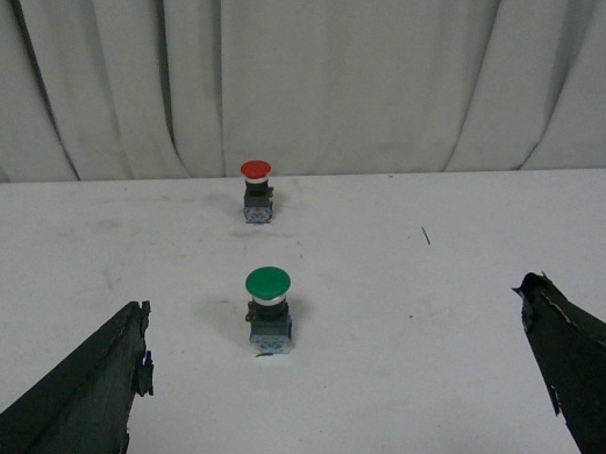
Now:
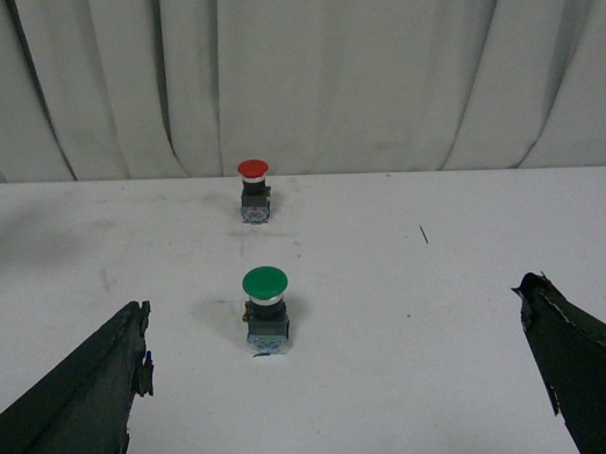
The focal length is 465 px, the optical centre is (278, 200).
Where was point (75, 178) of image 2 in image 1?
[78, 178]
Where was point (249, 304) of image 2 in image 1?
[252, 304]
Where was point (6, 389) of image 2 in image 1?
[10, 387]
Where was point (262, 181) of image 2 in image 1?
[264, 181]
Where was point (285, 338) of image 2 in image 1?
[288, 338]
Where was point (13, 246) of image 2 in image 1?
[16, 245]
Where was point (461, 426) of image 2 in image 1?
[462, 427]
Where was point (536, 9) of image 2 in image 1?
[539, 12]
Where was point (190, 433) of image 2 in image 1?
[192, 432]
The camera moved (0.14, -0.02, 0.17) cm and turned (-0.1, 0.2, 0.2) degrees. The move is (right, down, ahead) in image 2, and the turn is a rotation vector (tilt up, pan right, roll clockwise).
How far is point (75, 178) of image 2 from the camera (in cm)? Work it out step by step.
Match in image 1: (78, 178)
Lens distortion: small
Without the rotation = (78, 178) rotated by (0.1, -0.2, -0.2) degrees = (76, 178)
Shift in x = 76 - 75 = 1 px, too small to triangulate
Depth by eye ≈ 70.6 cm
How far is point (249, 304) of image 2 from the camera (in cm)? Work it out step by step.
Match in image 1: (252, 304)
Lens distortion: small
Without the rotation = (252, 304) rotated by (0.1, -0.2, -0.2) degrees = (251, 303)
Shift in x = 251 - 249 = 2 px, too small to triangulate
Depth by eye ≈ 39.3 cm
